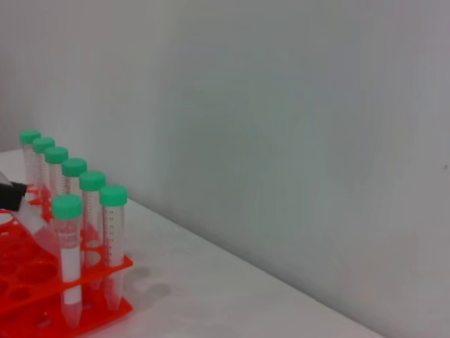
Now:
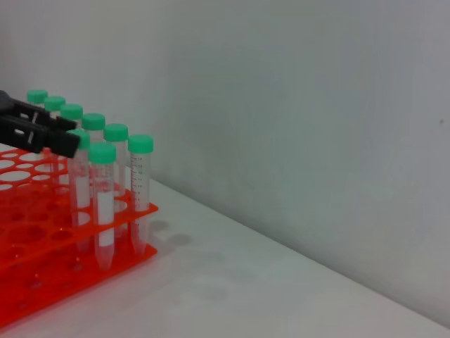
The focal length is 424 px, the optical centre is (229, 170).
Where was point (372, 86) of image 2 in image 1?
[371, 127]
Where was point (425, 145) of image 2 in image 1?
[426, 187]
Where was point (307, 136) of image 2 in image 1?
[307, 174]
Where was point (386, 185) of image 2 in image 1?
[387, 226]
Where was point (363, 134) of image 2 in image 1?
[363, 174]
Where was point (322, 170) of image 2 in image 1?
[322, 208]
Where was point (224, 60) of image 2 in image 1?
[224, 97]
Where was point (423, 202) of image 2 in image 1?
[425, 244]
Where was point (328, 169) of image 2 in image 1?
[329, 207]
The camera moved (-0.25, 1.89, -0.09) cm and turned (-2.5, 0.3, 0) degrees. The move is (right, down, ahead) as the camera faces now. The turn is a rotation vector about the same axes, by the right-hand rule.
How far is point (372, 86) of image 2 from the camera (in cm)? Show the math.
In image 1: (371, 127)
Lens distortion: small
Corrected for the turn = (371, 127) rotated by (2.5, -0.3, 0) degrees = (369, 108)
Parallax in y = 108 − 86 = 22 px
Pixels from centre = 108 − 170 = -62 px
Depth = (focal length × move down − pixels from centre × move ahead) ÷ parallax = (424 × 1.89 − (-62) × (-0.09)) ÷ 22 = (801.36 − 5.58) ÷ 22 = 795.78 ÷ 22 = 36.2 cm
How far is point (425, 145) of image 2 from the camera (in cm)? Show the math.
In image 1: (426, 187)
Lens distortion: small
Corrected for the turn = (426, 187) rotated by (2.5, -0.3, 0) degrees = (423, 168)
Parallax in y = 168 − 145 = 23 px
Pixels from centre = 168 − 170 = -2 px
Depth = (focal length × move down − pixels from centre × move ahead) ÷ parallax = (424 × 1.89 − (-2) × (-0.09)) ÷ 23 = (801.36 − 0.18) ÷ 23 = 801.18 ÷ 23 = 34.8 cm
